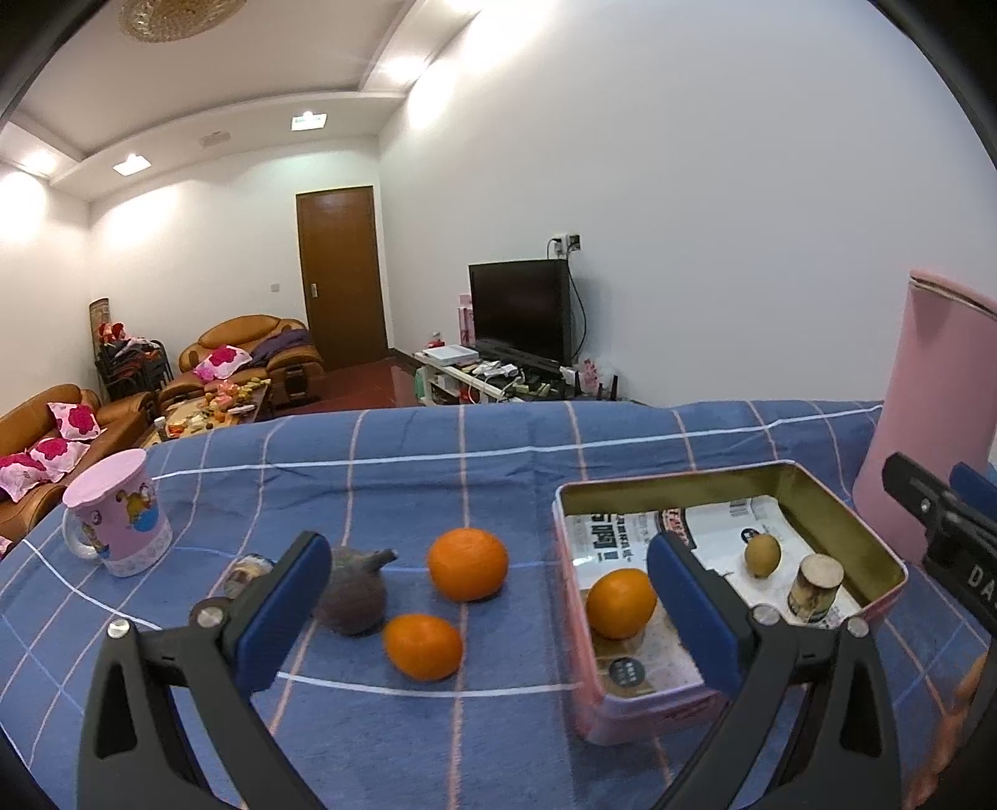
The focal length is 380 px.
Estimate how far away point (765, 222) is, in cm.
75.5
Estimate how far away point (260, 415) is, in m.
1.702
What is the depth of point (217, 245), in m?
2.945
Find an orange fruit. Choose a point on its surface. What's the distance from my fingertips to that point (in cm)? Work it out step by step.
Where the fingertips would meet: pixel (486, 525), depth: about 13.1 cm
Orange fruit: pixel (468, 561), depth: about 20.1 cm
Forward = object depth - fingertip depth = 20.1 - 13.1 = 7.0 cm
Right of the fingertips: about -1.0 cm
Down from the fingertips: about 3.9 cm
Distance = sqrt(forward^2 + right^2 + down^2) = sqrt(7.0^2 + (-1.0)^2 + 3.9^2) = 8.1 cm
